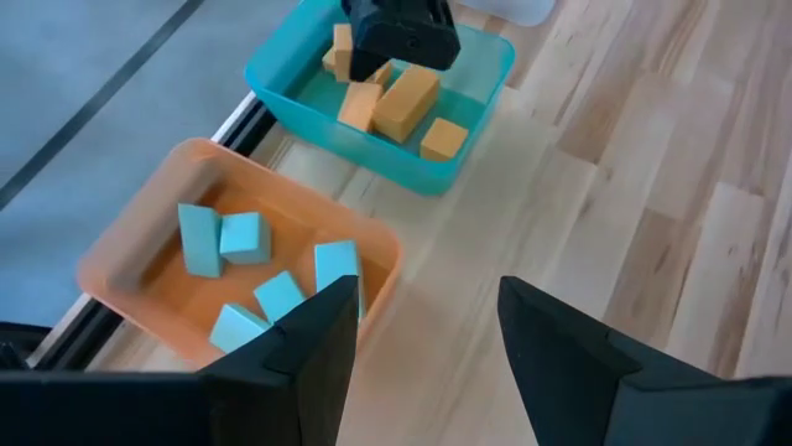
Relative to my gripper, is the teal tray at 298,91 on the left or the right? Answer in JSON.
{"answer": "left"}

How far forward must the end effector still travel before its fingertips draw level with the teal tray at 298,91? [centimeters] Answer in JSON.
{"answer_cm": 30.0}

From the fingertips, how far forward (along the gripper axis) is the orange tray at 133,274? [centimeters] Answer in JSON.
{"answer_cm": 17.0}

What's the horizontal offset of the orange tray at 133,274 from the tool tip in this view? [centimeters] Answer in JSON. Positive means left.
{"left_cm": 21.0}

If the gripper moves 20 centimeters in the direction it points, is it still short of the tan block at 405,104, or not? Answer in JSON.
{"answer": true}

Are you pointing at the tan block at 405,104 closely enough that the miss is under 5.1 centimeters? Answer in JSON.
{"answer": true}

